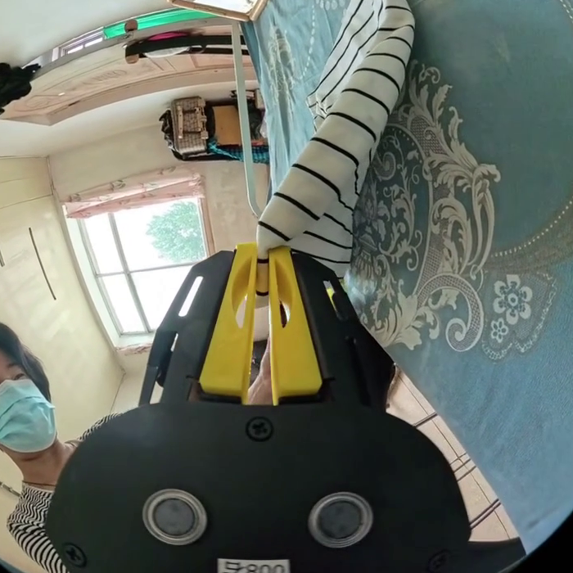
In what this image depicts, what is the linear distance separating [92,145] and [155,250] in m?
2.10

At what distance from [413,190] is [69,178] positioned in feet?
14.73

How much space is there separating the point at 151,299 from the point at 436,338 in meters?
4.73

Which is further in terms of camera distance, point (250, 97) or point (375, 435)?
point (250, 97)

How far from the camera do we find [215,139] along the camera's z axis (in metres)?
2.15

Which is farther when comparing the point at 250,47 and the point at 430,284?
the point at 250,47

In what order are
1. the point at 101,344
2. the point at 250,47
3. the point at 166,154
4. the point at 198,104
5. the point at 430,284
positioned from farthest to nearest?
the point at 101,344 → the point at 166,154 → the point at 198,104 → the point at 250,47 → the point at 430,284

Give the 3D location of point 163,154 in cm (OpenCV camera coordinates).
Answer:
(-182.0, -192.7, 271.3)

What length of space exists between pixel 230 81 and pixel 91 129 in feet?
6.74

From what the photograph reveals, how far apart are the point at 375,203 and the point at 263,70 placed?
2.887ft

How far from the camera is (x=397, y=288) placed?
325 millimetres

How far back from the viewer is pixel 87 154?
2299 millimetres

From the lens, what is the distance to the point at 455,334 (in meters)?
0.23

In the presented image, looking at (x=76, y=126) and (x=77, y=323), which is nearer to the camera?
(x=76, y=126)

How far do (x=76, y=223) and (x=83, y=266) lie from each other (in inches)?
32.33

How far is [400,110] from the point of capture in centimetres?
21.5

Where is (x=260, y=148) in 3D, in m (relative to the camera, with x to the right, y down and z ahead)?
(-0.287, -1.637, 2.409)

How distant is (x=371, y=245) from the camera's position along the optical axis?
0.37 m

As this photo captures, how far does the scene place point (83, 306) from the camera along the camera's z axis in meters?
3.26

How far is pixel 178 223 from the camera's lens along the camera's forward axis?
3442 millimetres

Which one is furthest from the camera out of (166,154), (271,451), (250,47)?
(166,154)

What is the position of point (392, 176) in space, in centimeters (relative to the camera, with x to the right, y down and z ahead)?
(15.2, -14.7, 27.9)

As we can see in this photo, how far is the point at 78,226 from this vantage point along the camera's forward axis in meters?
2.99
